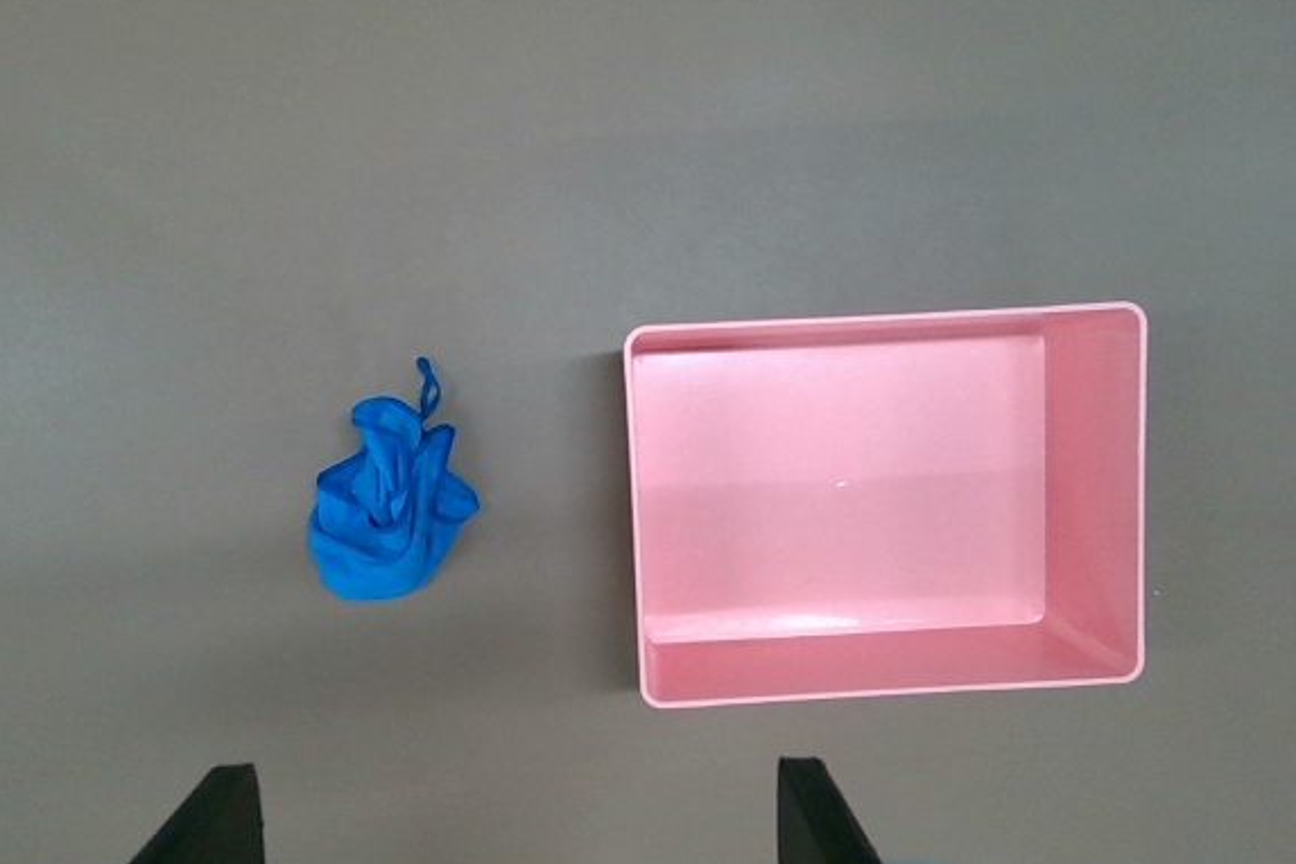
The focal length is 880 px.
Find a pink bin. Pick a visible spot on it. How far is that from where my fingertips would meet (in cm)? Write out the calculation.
Where the fingertips would meet: pixel (520, 777), depth ≈ 16.4 cm
Pink bin: pixel (885, 505), depth ≈ 63.7 cm
Forward = object depth - fingertip depth = 63.7 - 16.4 = 47.3 cm
Right of the fingertips ≈ 23.5 cm
Down from the fingertips ≈ -2.5 cm
Straight-line distance = √(forward² + right² + down²) = √(47.3² + 23.5² + (-2.5)²) = 52.9 cm
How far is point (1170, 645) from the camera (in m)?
0.65
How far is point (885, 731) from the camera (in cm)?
65.5
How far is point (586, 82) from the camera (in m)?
0.61
